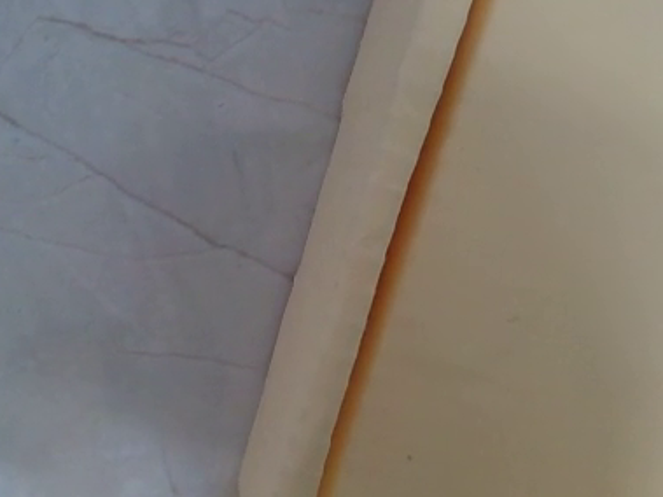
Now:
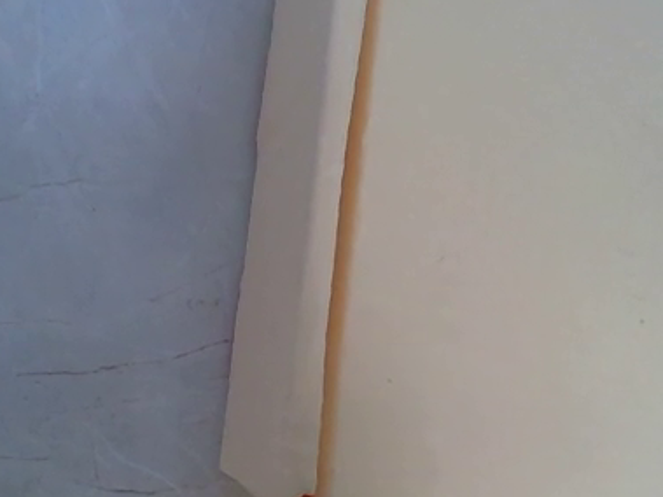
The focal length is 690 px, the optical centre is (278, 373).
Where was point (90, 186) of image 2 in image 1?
out of view
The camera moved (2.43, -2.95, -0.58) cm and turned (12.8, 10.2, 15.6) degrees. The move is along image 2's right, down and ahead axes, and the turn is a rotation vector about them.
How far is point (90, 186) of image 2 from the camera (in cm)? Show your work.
Same point in image 1: out of view, so can't triangulate
Estimated depth ≈ 12.6 cm
